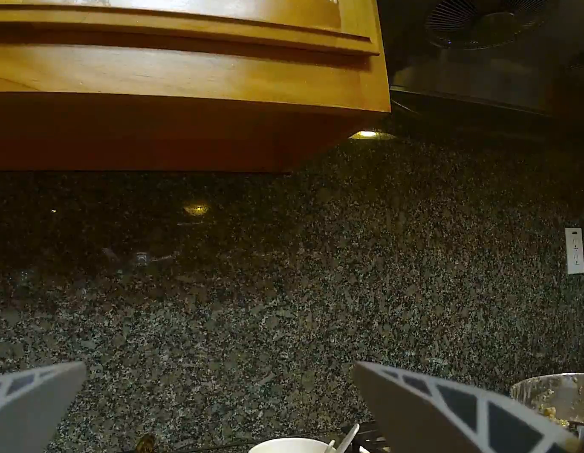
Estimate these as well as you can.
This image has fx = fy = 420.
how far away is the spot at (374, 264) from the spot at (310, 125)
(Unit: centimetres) 36.4 cm
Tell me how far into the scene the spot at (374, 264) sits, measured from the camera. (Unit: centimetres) 78.7 cm
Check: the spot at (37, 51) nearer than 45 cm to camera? yep
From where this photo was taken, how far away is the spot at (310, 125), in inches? 19.9 in
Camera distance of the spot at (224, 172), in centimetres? 68.6 cm
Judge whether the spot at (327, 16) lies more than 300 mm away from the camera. yep
